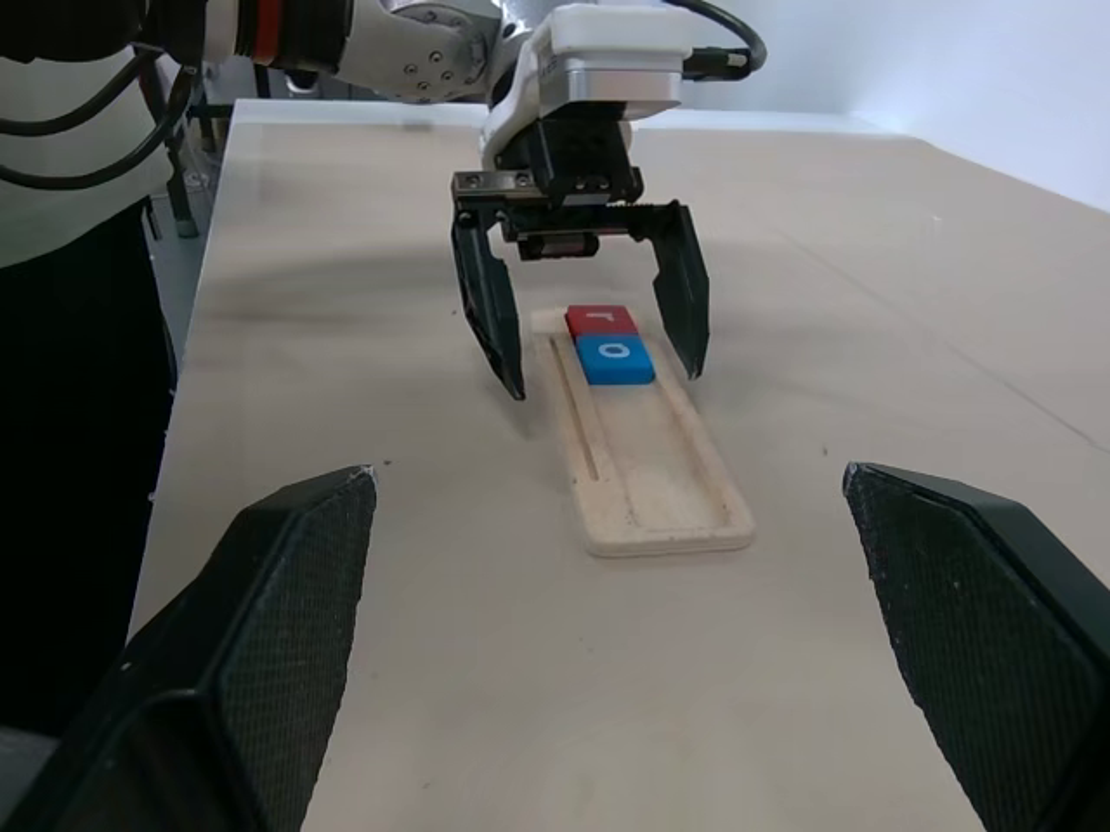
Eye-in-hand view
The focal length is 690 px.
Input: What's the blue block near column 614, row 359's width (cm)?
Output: 3.1 centimeters
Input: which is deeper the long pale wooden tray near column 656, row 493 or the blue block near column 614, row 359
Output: the blue block
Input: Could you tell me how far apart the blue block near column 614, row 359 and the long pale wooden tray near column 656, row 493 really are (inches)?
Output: 3.1 inches
